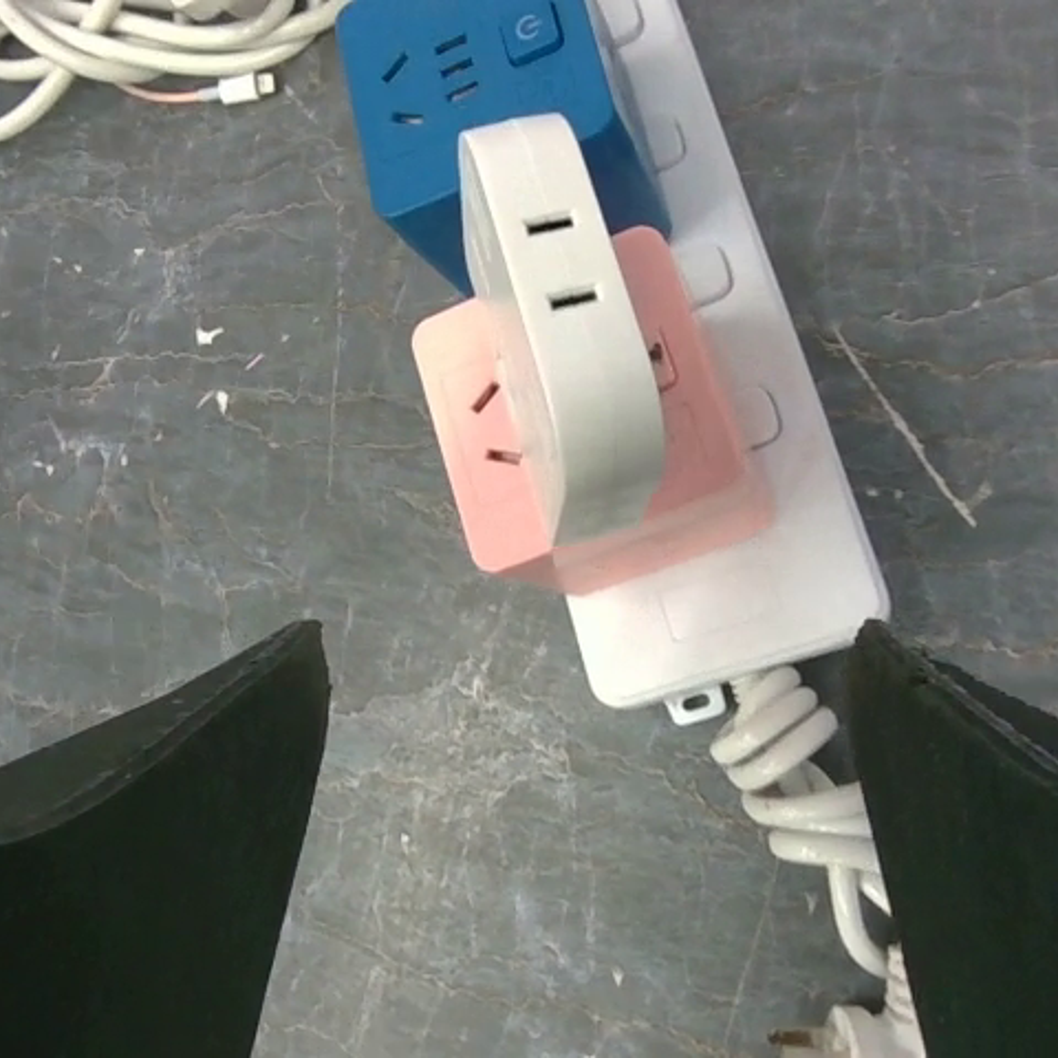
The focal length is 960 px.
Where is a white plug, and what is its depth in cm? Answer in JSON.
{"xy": [576, 375], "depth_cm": 13.8}
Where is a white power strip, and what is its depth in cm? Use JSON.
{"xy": [772, 600], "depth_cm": 23.7}
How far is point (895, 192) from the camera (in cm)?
27.6
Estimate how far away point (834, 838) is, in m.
0.23
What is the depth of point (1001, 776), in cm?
9.1
